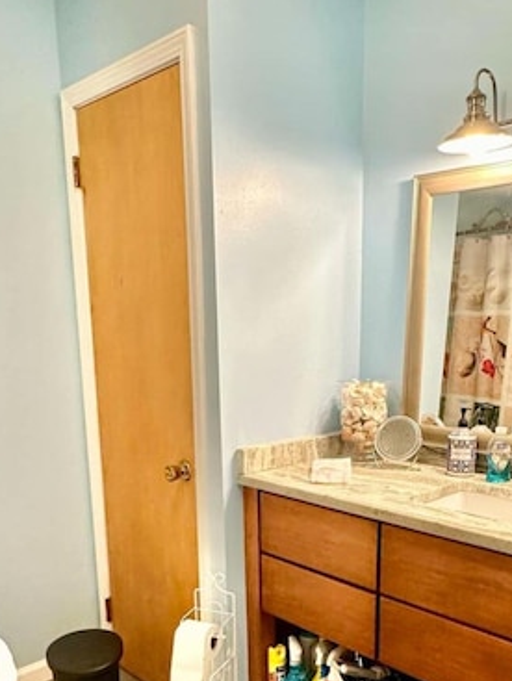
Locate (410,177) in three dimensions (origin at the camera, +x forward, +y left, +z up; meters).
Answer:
(2.13, -0.53, 0.51)

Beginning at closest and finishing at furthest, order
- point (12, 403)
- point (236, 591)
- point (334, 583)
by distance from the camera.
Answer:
point (334, 583) → point (236, 591) → point (12, 403)

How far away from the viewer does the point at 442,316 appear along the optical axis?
1983mm

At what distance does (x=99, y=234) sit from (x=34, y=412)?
68 cm

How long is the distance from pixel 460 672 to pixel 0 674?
1.12 metres

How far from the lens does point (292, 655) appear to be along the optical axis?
1.86 metres

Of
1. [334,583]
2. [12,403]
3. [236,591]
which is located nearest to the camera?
[334,583]

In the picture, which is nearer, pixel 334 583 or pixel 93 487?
pixel 334 583

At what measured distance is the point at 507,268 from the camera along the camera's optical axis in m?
1.83

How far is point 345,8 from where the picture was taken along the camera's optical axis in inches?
88.7

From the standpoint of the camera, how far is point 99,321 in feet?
7.92

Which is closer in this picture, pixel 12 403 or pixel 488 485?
pixel 488 485

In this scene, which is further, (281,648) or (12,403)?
(12,403)

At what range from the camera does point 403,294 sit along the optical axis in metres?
2.12

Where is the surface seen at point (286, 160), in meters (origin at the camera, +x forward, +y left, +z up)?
(2.07, -0.12, 0.52)

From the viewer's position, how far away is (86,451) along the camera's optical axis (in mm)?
2493

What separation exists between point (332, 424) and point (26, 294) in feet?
3.82

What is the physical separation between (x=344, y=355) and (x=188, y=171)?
30.2 inches

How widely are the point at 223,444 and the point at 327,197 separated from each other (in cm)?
91

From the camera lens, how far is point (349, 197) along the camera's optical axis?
225cm

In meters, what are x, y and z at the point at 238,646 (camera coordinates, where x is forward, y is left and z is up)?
(1.89, 0.06, -1.02)

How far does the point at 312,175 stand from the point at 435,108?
436mm

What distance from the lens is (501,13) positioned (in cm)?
193
